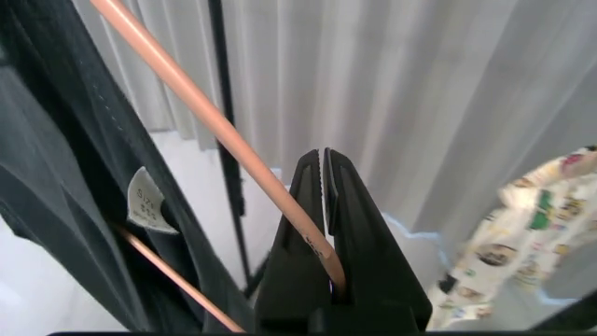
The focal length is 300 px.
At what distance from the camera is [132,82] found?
1653 millimetres

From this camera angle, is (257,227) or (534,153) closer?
(534,153)

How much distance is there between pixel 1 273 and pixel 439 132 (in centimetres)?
174.8

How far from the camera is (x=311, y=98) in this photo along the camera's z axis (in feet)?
4.120

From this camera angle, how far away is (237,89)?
1378mm

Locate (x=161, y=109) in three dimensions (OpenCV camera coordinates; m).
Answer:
(-0.796, -0.348, 1.753)

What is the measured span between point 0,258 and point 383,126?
5.341 feet

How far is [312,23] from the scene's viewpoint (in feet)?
3.402

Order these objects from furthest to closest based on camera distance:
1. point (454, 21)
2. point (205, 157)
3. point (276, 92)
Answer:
point (205, 157) → point (276, 92) → point (454, 21)

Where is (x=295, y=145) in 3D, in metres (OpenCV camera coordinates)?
(-0.008, -0.112, 1.432)

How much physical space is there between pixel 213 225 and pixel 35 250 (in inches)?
28.69

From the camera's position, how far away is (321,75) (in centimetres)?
116.7

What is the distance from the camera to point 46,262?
1.207 m

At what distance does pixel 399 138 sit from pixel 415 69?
268 millimetres

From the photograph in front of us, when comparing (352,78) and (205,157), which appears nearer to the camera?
(352,78)

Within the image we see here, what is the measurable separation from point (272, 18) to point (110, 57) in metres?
1.063

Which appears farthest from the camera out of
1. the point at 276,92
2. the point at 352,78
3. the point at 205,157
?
the point at 205,157

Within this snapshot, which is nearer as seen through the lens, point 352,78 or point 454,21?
point 454,21

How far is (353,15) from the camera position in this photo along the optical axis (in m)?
0.950

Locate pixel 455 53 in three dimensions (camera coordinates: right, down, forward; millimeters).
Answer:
(459, -333, 856)

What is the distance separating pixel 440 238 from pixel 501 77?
75.4 centimetres

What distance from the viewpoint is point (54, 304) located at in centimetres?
109.7

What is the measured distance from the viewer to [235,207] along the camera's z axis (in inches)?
31.76
